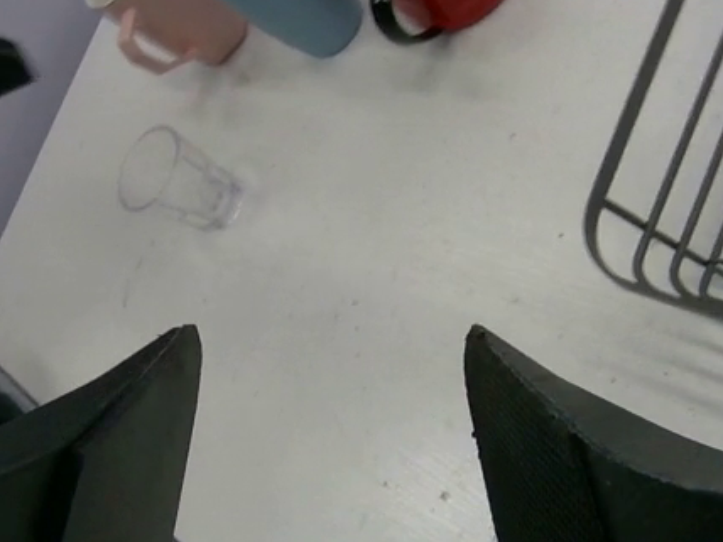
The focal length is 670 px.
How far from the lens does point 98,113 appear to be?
65.2 centimetres

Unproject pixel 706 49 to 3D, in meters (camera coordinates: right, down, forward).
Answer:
(0.169, -0.108, 0.325)

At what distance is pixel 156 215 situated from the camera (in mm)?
547

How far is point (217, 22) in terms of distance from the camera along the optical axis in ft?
1.689

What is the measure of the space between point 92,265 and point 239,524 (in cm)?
28.8

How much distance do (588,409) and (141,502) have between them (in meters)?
0.072

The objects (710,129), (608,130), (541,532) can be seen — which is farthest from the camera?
(608,130)

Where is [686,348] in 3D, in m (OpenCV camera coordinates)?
(0.141, 0.034, 0.294)

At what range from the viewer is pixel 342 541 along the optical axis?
1.193 ft

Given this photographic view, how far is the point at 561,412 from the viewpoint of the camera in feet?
0.311

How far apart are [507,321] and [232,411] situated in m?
0.195

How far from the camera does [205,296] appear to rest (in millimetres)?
483

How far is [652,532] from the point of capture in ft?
0.198

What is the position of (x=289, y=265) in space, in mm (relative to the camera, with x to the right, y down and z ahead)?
(-48, -4, 443)

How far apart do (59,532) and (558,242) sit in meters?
0.300

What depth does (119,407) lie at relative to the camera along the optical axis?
9.9cm

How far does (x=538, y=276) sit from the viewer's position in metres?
0.342

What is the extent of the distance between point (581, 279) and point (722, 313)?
2.48 inches

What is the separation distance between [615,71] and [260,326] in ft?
0.861

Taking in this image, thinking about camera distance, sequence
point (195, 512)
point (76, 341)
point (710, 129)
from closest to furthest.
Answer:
point (710, 129)
point (195, 512)
point (76, 341)

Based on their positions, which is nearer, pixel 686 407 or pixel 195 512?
pixel 686 407

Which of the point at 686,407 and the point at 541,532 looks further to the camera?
the point at 686,407

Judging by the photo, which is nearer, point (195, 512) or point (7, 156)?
point (195, 512)
